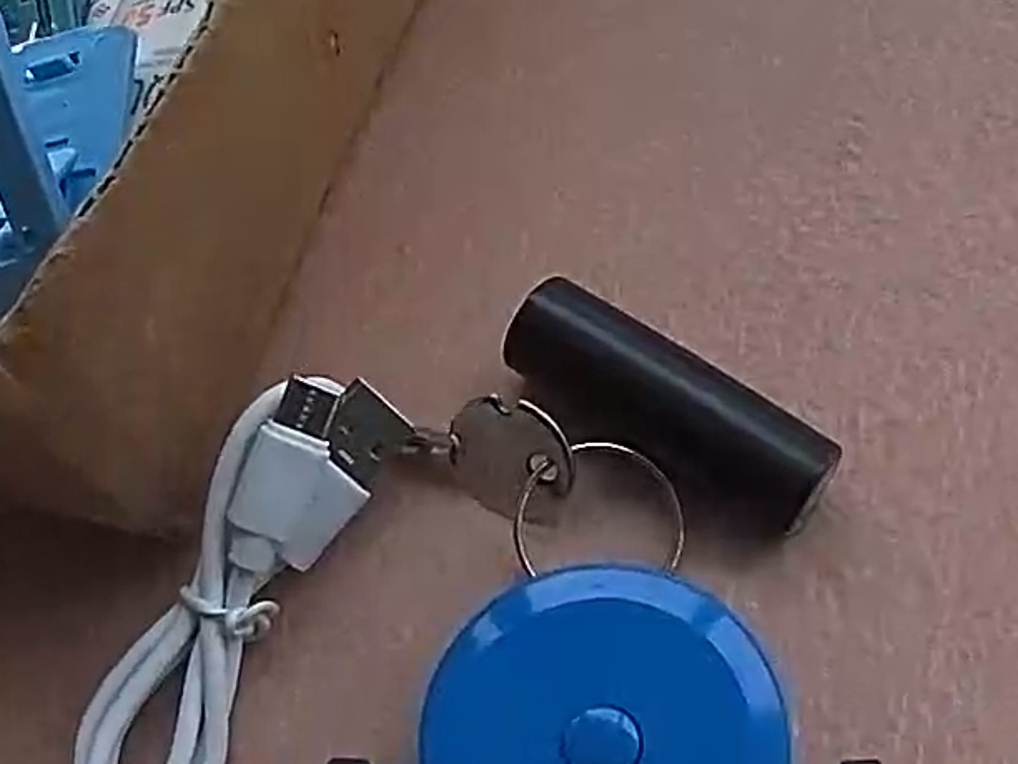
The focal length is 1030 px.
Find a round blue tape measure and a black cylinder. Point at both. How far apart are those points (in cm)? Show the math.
Round blue tape measure: at (599, 719), depth ≈ 13.0 cm
Black cylinder: at (609, 375), depth ≈ 15.1 cm
Offset across the image ≈ 4.7 cm
Depth offset = 15.1 − 13.0 = 2.1 cm
Total distance = √(offset across the image² + depth offset²) = √(4.7² + 2.1²) = 5.1 cm
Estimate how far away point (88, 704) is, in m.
0.15
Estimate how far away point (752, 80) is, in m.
0.18
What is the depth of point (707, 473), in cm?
14.9
